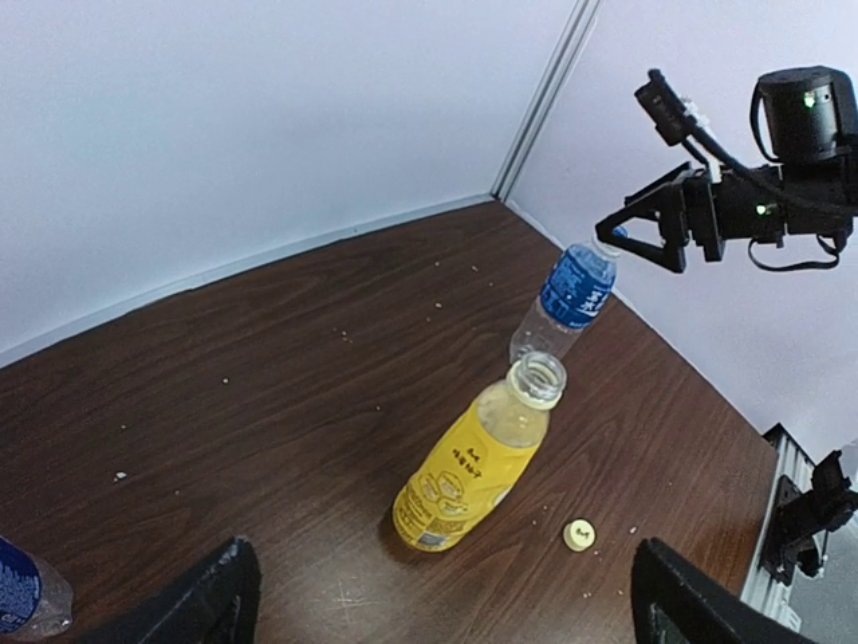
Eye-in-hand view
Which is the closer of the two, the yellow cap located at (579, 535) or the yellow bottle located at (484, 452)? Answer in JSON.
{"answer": "yellow bottle"}

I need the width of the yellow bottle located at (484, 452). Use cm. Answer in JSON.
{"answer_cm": 5.3}

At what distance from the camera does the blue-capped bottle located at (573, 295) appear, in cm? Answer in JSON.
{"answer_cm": 44.1}

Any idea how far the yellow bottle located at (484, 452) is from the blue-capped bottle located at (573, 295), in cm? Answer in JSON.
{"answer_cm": 24.2}

